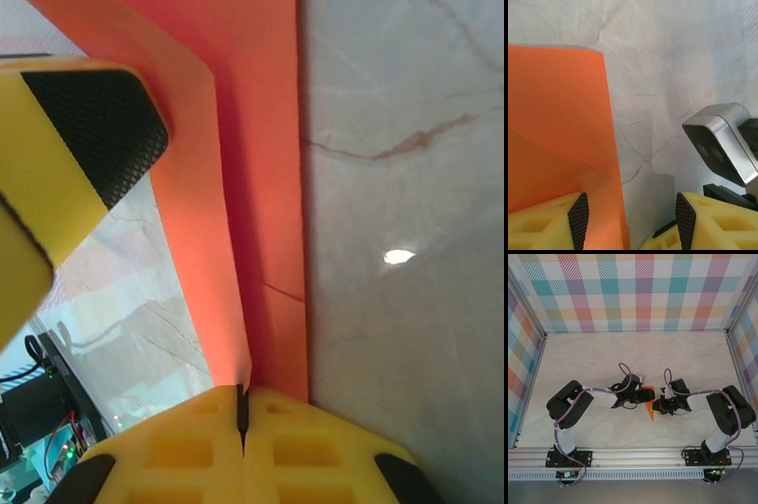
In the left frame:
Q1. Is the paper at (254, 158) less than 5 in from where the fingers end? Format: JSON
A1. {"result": true}

